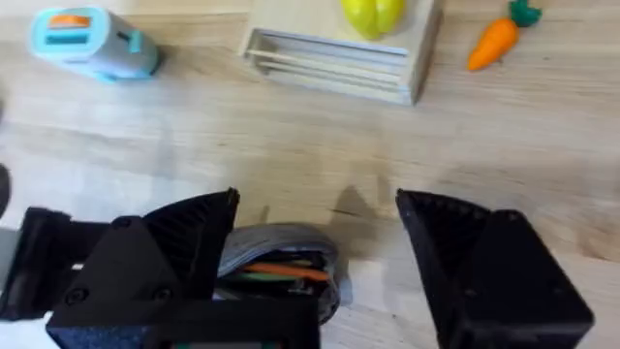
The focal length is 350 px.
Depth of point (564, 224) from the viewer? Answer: 31.8 centimetres.
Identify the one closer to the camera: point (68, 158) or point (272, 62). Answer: Point (272, 62).
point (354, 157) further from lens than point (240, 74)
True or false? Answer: False.
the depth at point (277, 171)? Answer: 41.6 centimetres.
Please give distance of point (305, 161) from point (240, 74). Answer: 14.6 centimetres.
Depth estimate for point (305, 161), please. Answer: 40.6 centimetres.
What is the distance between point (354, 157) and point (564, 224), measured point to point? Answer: 20.4 centimetres.
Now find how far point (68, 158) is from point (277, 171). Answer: 34.8 centimetres.
